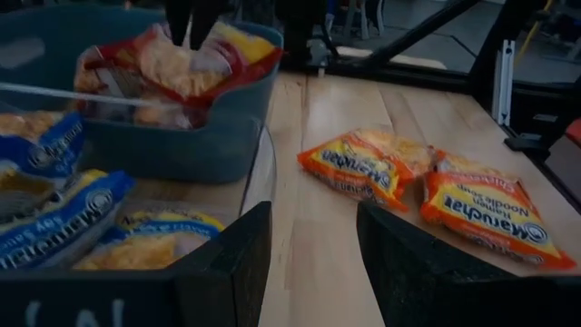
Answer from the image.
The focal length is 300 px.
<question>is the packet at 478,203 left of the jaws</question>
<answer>No.</answer>
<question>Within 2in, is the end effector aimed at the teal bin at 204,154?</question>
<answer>No.</answer>
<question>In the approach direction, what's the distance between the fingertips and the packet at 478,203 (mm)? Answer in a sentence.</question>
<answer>The approach-axis offset between the TCP and the packet at 478,203 is 158mm.</answer>
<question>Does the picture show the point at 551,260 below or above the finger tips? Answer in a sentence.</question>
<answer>In the picture, the point at 551,260 is below the finger tips.</answer>
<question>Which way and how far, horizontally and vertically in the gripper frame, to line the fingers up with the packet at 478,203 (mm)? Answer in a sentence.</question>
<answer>In the gripper's frame, pointing the fingers straight at the packet at 478,203 calls for a shift of 170mm right and 75mm down.</answer>
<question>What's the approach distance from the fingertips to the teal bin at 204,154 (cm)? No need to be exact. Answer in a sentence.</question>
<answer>Along the gripper's pointing direction, the teal bin at 204,154 lies ahead of the fingertips by 16cm.</answer>
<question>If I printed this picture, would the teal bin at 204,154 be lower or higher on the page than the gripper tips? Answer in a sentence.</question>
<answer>The teal bin at 204,154 is higher in the picture.</answer>
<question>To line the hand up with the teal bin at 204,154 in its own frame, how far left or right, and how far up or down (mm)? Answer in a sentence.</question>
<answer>The alignment correction needed for the teal bin at 204,154 in the tool frame is 92mm left and 27mm down.</answer>
